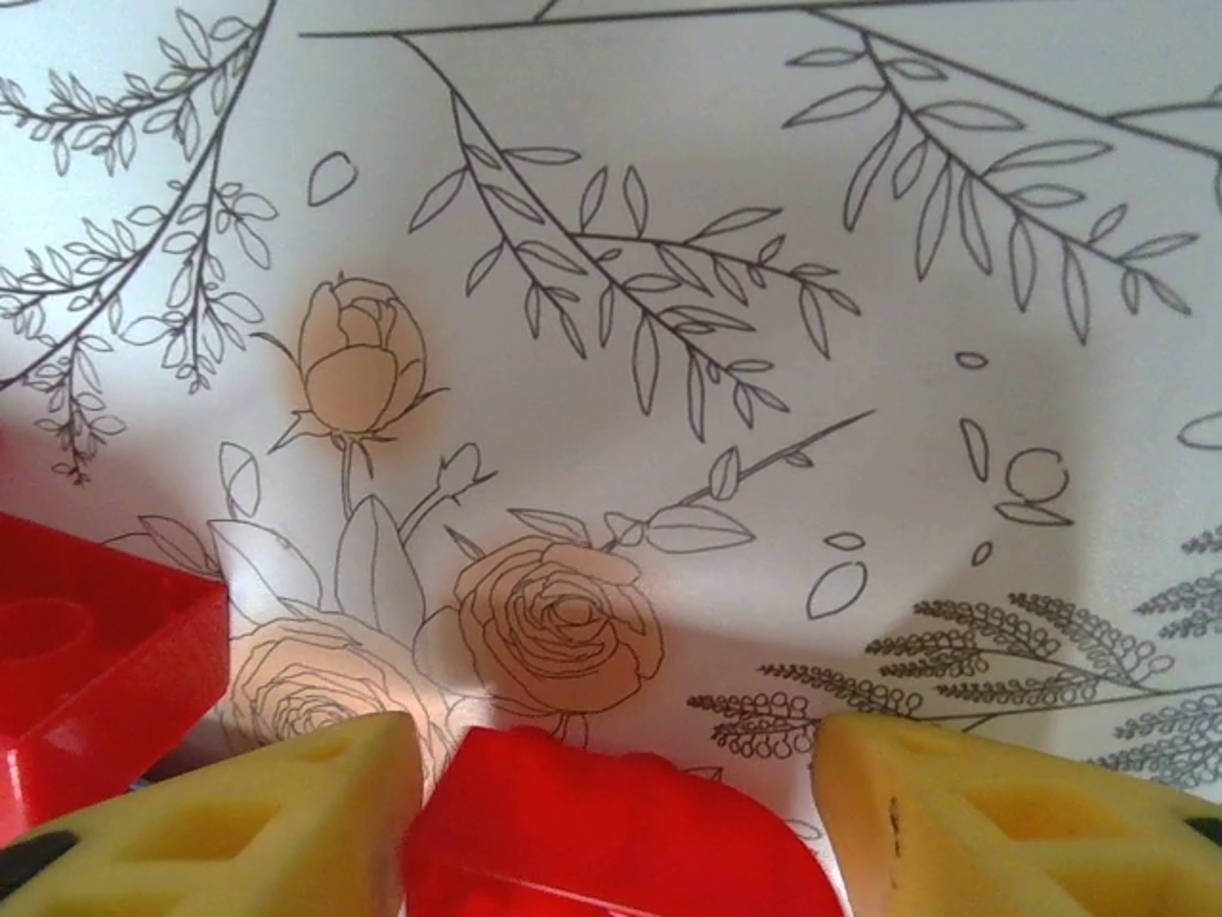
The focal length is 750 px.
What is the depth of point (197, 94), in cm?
7.8
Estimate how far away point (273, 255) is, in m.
0.082
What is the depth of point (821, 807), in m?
0.094
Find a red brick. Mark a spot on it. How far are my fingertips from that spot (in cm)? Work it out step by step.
Where the fingertips would meet: pixel (626, 742), depth ~ 9.3 cm
Red brick: pixel (611, 849), depth ~ 7.8 cm
Ahead = object depth - fingertip depth = 7.8 - 9.3 = -1.5 cm
Right of the fingertips ~ -0.2 cm
Down from the fingertips ~ 0.6 cm
Total distance = sqrt(ahead**2 + right**2 + down**2) = sqrt((-1.5)**2 + (-0.2)**2 + 0.6**2) = 1.6 cm
